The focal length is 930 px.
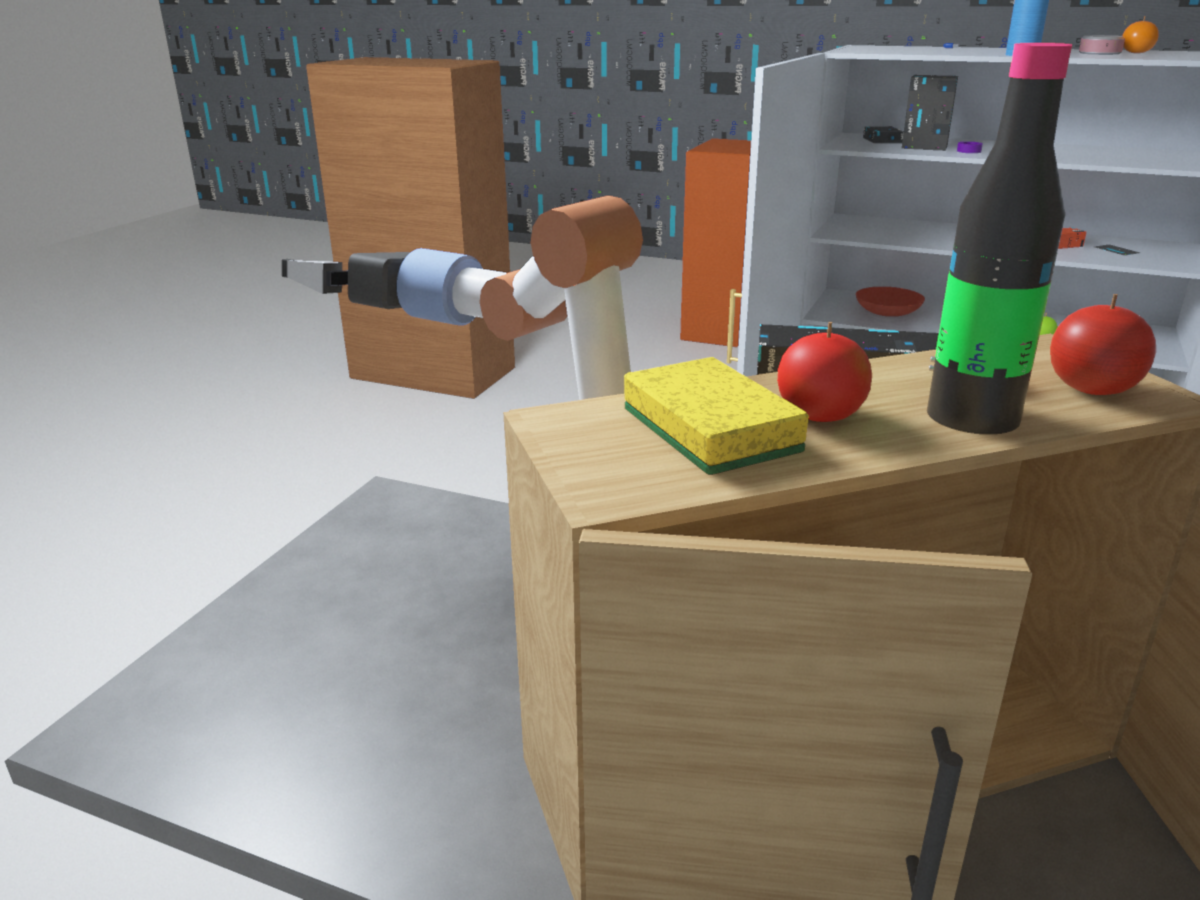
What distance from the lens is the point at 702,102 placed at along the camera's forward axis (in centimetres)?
416.4

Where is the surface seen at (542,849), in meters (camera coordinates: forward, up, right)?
(0.702, -0.301, -0.043)

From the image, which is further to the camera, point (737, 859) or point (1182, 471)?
point (1182, 471)

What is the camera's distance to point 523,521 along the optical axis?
0.631 m

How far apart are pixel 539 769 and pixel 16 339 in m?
3.662

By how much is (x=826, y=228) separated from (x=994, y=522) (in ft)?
5.520

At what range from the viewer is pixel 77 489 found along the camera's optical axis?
2.510 m

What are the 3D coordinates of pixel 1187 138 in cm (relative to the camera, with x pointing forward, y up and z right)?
(215.0, 71.8, 135.4)

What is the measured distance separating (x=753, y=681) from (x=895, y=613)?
3.45 inches

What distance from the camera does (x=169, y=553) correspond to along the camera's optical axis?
2224mm

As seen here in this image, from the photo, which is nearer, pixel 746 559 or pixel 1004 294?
pixel 746 559

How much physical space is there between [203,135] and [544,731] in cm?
560.6

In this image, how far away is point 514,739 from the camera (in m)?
0.804

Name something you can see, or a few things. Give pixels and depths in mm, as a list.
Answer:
- sponge (715,414): 573 mm

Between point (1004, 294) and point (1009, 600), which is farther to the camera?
point (1004, 294)

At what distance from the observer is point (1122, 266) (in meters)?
2.057

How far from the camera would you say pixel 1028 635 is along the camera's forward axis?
84.9 centimetres

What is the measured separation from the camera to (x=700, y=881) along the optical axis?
1.958ft
